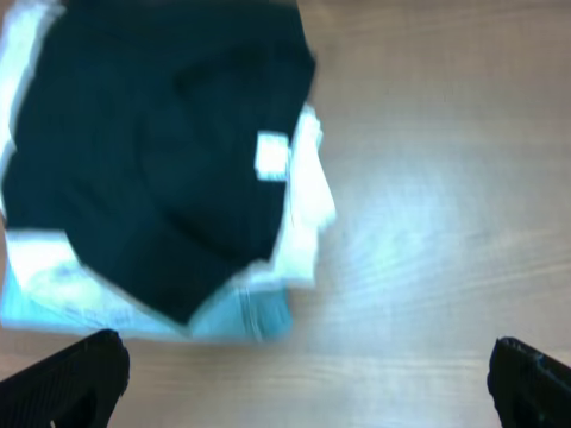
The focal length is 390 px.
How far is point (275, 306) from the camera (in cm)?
34.9
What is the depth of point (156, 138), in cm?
27.7
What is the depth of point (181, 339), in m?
0.378
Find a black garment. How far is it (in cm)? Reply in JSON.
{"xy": [165, 79], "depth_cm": 28.2}
